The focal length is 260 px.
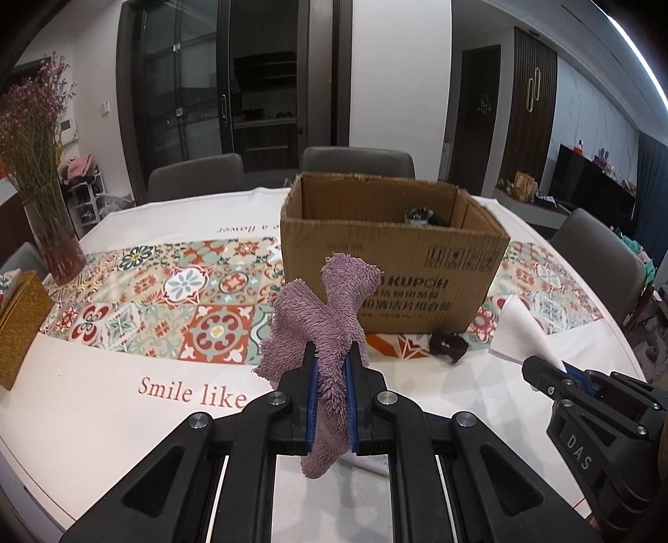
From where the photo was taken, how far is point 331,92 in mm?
1242

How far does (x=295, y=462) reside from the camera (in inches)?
7.65

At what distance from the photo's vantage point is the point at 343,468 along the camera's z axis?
191mm

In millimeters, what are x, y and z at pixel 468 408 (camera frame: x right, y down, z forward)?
(151, 136, 230)

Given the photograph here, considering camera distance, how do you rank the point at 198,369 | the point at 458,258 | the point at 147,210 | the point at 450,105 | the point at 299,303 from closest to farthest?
the point at 299,303, the point at 458,258, the point at 198,369, the point at 147,210, the point at 450,105

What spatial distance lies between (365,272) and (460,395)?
7.81 inches

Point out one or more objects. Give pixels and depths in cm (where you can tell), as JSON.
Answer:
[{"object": "purple shaggy cloth", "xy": [322, 317], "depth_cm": 11.9}, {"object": "open cardboard box", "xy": [393, 275], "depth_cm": 24.9}, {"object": "patterned runner", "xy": [167, 300], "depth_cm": 35.2}, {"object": "woven yellow box", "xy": [19, 321]}, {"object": "table", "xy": [84, 417]}]

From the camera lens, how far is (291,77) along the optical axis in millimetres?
2598

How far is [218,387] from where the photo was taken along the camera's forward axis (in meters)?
0.250

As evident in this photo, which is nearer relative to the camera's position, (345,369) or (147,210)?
(345,369)

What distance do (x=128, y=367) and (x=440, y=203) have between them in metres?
0.497

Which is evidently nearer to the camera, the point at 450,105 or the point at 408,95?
the point at 408,95

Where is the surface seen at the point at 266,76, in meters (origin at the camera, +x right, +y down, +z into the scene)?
(-0.875, -2.826, 2.560)

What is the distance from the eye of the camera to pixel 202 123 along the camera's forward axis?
1284 millimetres

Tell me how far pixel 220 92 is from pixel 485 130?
2.805m

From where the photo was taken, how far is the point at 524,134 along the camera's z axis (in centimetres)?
175.4

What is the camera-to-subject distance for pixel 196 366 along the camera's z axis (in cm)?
26.8

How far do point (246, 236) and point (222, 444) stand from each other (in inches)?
19.02
